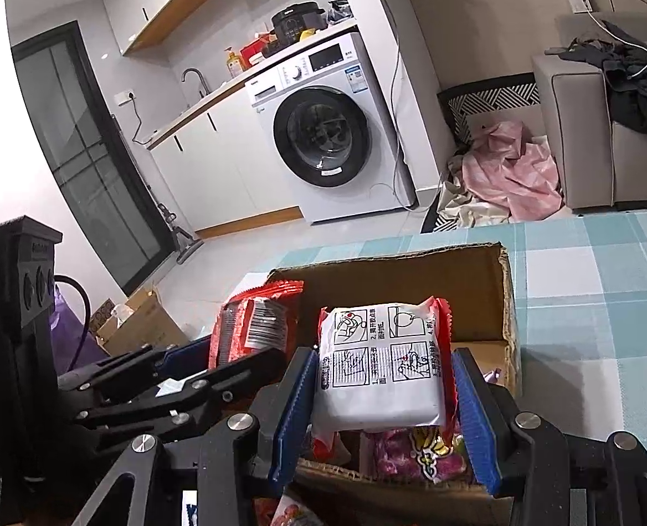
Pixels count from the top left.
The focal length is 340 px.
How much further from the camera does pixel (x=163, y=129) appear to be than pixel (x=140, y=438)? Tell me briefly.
Approximately 191.9 centimeters.
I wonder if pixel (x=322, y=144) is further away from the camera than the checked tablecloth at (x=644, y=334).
yes
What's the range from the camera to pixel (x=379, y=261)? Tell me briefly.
Close to 23.4 centimeters.
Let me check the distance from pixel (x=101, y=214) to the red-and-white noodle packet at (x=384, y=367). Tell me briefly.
Just about 242.4 centimeters.
